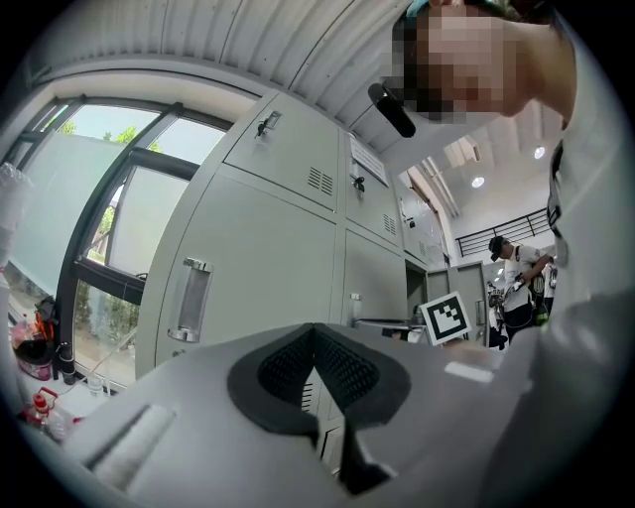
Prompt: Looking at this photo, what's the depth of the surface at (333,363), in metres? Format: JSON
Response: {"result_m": 0.075}

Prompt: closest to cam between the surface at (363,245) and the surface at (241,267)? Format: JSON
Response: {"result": "surface at (241,267)"}

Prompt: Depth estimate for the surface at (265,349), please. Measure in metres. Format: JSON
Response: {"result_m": 0.065}

